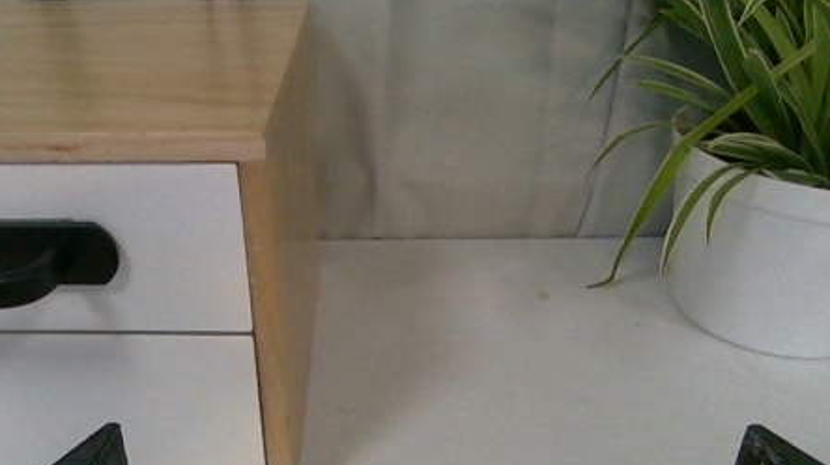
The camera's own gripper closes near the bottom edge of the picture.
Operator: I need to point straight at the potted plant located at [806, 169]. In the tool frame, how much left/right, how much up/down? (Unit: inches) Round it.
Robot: Right by 10 inches, down by 4 inches.
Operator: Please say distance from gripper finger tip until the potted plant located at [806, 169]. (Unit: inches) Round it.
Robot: About 17 inches.
